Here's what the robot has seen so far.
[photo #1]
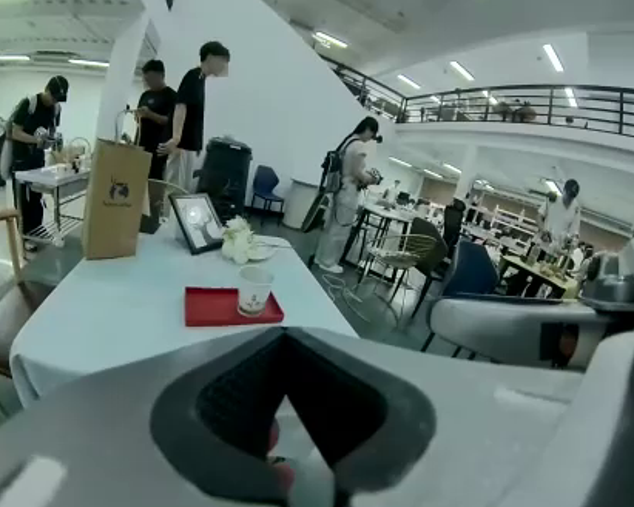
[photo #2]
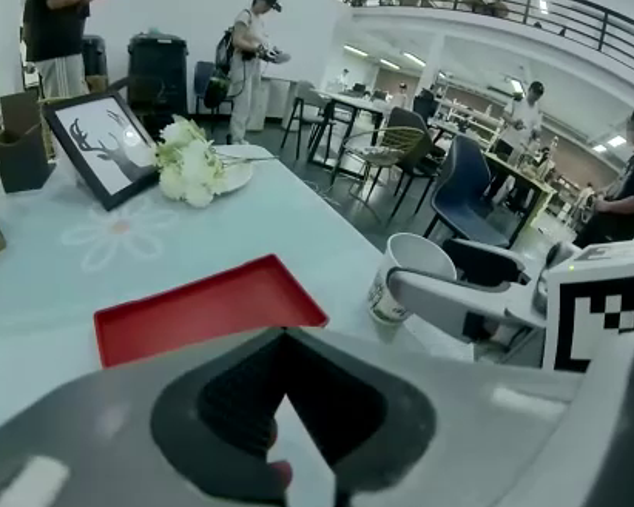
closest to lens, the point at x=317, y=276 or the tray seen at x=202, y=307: the tray seen at x=202, y=307
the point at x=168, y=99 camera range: 1.58 meters
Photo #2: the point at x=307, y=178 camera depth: 2.03 meters
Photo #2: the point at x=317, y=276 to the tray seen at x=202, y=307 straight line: 0.14 meters
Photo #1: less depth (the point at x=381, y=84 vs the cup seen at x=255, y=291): the cup seen at x=255, y=291
